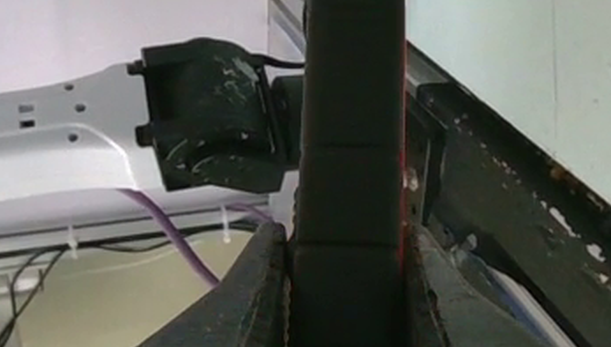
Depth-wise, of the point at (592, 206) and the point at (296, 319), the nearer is the point at (296, 319).
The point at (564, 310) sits 32.0 cm from the camera.
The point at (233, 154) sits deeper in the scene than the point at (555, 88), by 13.3 cm.
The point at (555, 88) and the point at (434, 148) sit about 11.4 cm from each other.
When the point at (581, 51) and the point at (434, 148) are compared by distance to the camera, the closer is the point at (581, 51).
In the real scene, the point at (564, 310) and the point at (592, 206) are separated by 4.8 cm, point to point.
